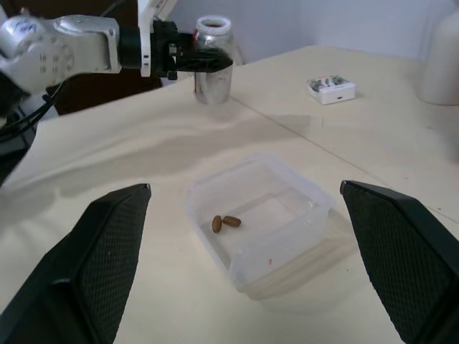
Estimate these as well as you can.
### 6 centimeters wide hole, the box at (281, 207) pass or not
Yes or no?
no

